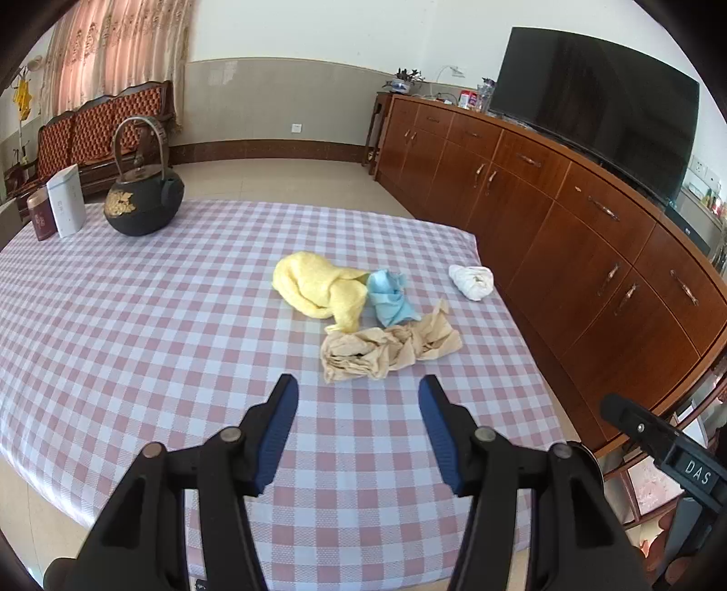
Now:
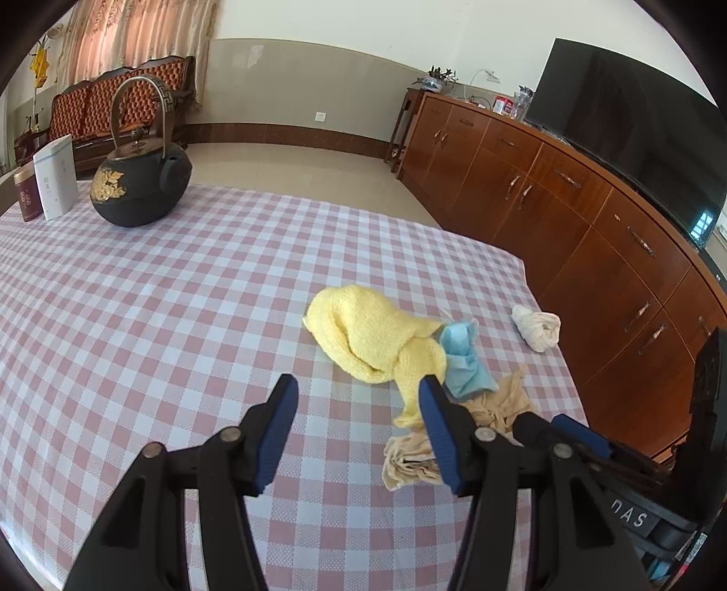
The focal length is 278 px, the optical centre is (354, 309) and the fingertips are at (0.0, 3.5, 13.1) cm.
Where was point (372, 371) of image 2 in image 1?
[317, 308]
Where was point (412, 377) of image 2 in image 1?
[339, 303]
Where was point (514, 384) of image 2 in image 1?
[436, 316]
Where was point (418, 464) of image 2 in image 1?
[343, 358]
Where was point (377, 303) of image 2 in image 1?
[316, 260]
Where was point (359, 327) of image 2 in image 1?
[303, 276]
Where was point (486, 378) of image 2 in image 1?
[411, 311]
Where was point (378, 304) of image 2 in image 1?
[317, 260]
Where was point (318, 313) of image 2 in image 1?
[278, 273]
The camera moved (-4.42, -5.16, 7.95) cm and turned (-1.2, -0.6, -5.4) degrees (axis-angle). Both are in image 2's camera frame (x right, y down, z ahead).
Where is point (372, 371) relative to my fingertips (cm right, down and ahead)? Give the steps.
Match in image 1: (317, 308)
Lens distortion: small
With the camera's turn undone = (317, 308) rotated by (1.2, 0.6, 5.4) degrees = (320, 299)
Shift in y = 299 - 371 = -72 px
Pixels from centre = 299 - 309 = -10 px
Depth = (focal length * move down - pixels from centre * move ahead) / shift = (278 * (-5.16) - (-10) * 7.95) / (-72) = (-1434.48 - (-79.5)) / (-72) = -1354.98 / (-72) = 18.8 cm
Right of the camera = (x - centre x) * depth / focal length = (372 - 354) * 18.8 / 278 = 1.2 cm
Down from the camera = (y - centre y) * depth / focal length = (371 - 309) * 18.8 / 278 = 4.2 cm
Offset = (right, down, depth) - fingertips = (1.2, 4.2, 18.8) - (0.0, 3.5, 13.1) = (1.2, 0.7, 5.7) cm
Between the fingers? no
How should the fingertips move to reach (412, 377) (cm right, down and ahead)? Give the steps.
Match in image 1: (339, 303)
Lens distortion: small
With the camera's turn undone = (339, 303) rotated by (1.2, 0.6, 5.4) degrees = (343, 296)
Shift in y = 296 - 377 = -81 px
Pixels from centre = 296 - 309 = -13 px
Depth = (focal length * move down - pixels from centre * move ahead) / shift = (278 * (-5.16) - (-13) * 7.95) / (-81) = (-1434.48 - (-103.35)) / (-81) = -1331.13 / (-81) = 16.4 cm
Right of the camera = (x - centre x) * depth / focal length = (412 - 354) * 16.4 / 278 = 3.4 cm
Down from the camera = (y - centre y) * depth / focal length = (377 - 309) * 16.4 / 278 = 4.0 cm
Offset = (right, down, depth) - fingertips = (3.4, 4.0, 16.4) - (0.0, 3.5, 13.1) = (3.4, 0.5, 3.3) cm
Between the fingers? no
